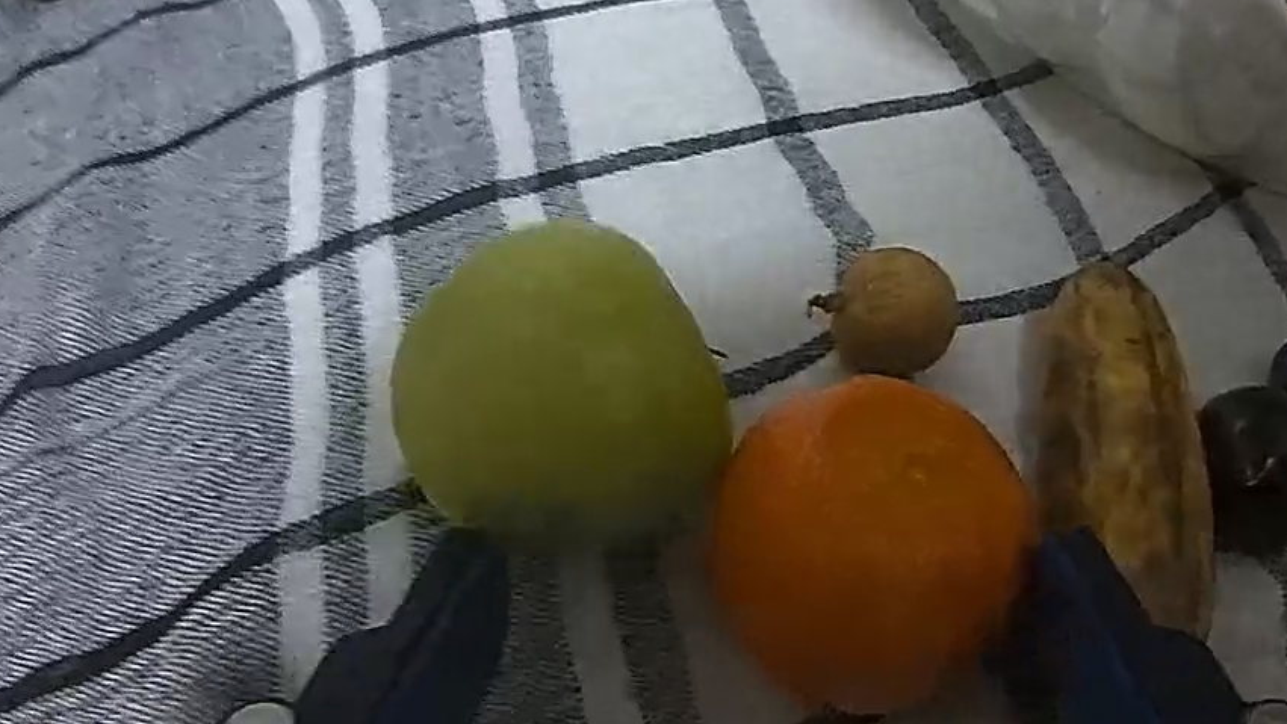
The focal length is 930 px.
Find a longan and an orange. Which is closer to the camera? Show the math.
Longan: pixel (899, 312), depth ≈ 15.6 cm
Orange: pixel (870, 537), depth ≈ 10.4 cm
Compare the depths: 10.4 < 15.6
Closer to the camera: orange
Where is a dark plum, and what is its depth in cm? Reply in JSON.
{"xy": [1262, 467], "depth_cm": 13.9}
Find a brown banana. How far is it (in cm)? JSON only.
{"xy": [1124, 445], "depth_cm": 12.9}
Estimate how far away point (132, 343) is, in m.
0.15
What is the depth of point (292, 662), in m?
0.12
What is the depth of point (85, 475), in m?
0.13
